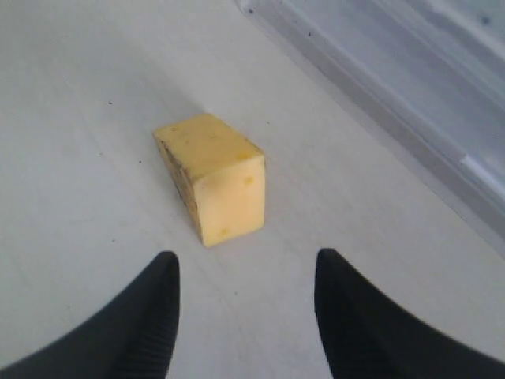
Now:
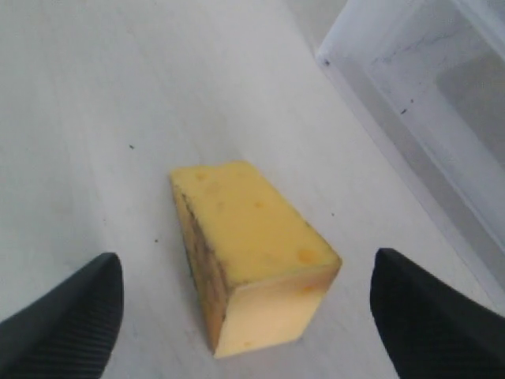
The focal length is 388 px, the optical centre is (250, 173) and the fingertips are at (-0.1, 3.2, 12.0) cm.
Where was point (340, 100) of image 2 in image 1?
[264, 38]
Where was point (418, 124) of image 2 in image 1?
[322, 41]
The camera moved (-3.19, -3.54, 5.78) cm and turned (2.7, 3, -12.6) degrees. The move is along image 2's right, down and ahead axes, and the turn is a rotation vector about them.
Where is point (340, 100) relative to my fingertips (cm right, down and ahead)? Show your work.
Same point in image 1: (264, 38)
Lens distortion: small
Without the rotation = (264, 38) rotated by (-2.7, -3, 12.6) degrees = (270, 62)
Parallax in x = 270 - 340 = -70 px
Pixels from centre = 270 - 250 = 20 px
Depth = (focal length × move right - pixels from centre × move ahead) / parallax = (388 × (-3.19) - 20 × 5.78) / (-70) = (-1237.72 - 115.6) / (-70) = -1353.32 / (-70) = 19.3 cm
Right of the camera = (x - centre x) × depth / focal length = (340 - 250) × 19.3 / 388 = 4.5 cm
Down from the camera = (y - centre y) × depth / focal length = (100 - 173) × 19.3 / 388 = -3.6 cm
Offset = (right, down, depth) - fingertips = (4.5, -3.6, 19.3) - (-0.1, 3.2, 12.0) = (4.6, -6.8, 7.3) cm
Between the fingers? no
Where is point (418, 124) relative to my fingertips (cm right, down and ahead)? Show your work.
Same point in image 1: (322, 41)
Lens distortion: small
Without the rotation = (322, 41) rotated by (-2.7, -3, 12.6) degrees = (325, 78)
Parallax in x = 325 - 418 = -93 px
Pixels from centre = 325 - 250 = 75 px
Depth = (focal length × move right - pixels from centre × move ahead) / parallax = (388 × (-3.19) - 75 × 5.78) / (-93) = (-1237.72 - 433.5) / (-93) = -1671.22 / (-93) = 18.0 cm
Right of the camera = (x - centre x) × depth / focal length = (418 - 250) × 18.0 / 388 = 7.8 cm
Down from the camera = (y - centre y) × depth / focal length = (124 - 173) × 18.0 / 388 = -2.3 cm
Offset = (right, down, depth) - fingertips = (7.8, -2.3, 18.0) - (-0.1, 3.2, 12.0) = (7.9, -5.5, 6.0) cm
Between the fingers? no
